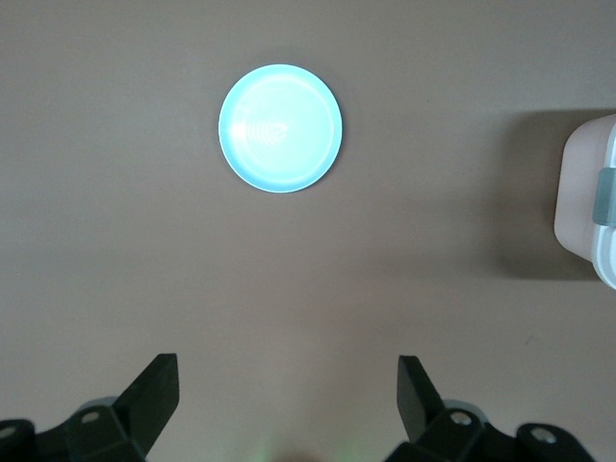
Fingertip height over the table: 440 mm
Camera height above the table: 587 mm
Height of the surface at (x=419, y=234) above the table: 0 mm
